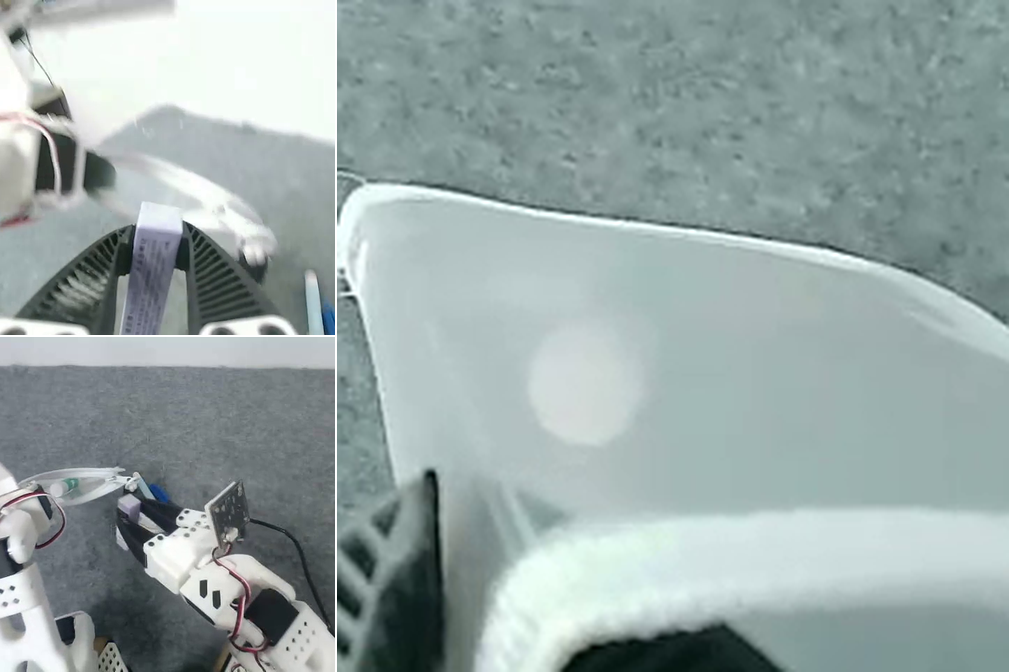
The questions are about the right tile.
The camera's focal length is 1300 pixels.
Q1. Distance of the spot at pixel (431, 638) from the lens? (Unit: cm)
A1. 12.5 centimeters

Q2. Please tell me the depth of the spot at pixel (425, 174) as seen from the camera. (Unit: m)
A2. 0.349 meters

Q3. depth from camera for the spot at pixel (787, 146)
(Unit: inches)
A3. 14.6 inches

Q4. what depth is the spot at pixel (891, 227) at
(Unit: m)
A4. 0.367 meters

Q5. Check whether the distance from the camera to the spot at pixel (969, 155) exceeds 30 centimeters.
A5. yes

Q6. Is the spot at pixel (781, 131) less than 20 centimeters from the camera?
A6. no

